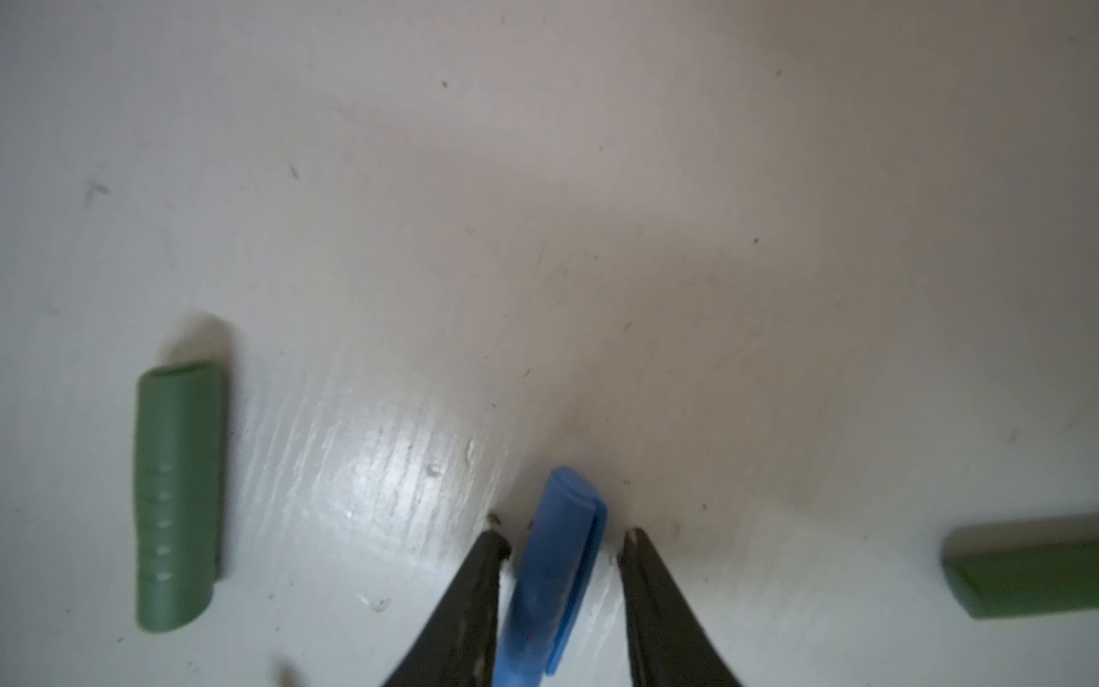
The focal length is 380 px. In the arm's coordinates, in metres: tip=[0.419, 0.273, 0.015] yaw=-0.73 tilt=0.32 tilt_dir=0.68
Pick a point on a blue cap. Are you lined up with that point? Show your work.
Blue cap: pixel (570, 518)
Where the gripper would land: (559, 552)
Gap right in the picture ≈ 0.003 m
Gap up in the picture ≈ 0.012 m
Picture right, in the arm's axes = (cos(yaw), sin(yaw)) = (cos(-0.73), sin(-0.73)) = (0.745, -0.667)
Picture up, in the arm's axes = (-sin(yaw), cos(yaw)) = (0.667, 0.745)
Move = gap right × picture right + gap up × picture up = 0.003 × (0.745, -0.667) + 0.012 × (0.667, 0.745) = (0.010, 0.007) m
Target = tip + move = (0.419, 0.273) + (0.010, 0.007) = (0.429, 0.280) m
Distance to move = √(0.010² + 0.007²) = 0.012 m
Lined up (within 0.02 m)? 0.012 < 0.02, so yes
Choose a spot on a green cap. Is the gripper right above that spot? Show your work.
Green cap: pixel (181, 392)
Where the gripper would land: (559, 552)
Gap right in the picture ≈ -0.077 m
Gap up in the picture ≈ 0.041 m
Picture right, in the arm's axes = (cos(yaw), sin(yaw)) = (cos(-0.73), sin(-0.73)) = (0.745, -0.667)
Picture up, in the arm's axes = (-sin(yaw), cos(yaw)) = (0.667, 0.745)
Move = gap right × picture right + gap up × picture up = -0.077 × (0.745, -0.667) + 0.041 × (0.667, 0.745) = (-0.030, 0.082) m
Target = tip + move = (0.419, 0.273) + (-0.030, 0.082) = (0.389, 0.355) m
Distance to move = √((-0.030)² + 0.082²) = 0.087 m
Lined up (within 0.02 m)? 0.087 ≥ 0.02, so no
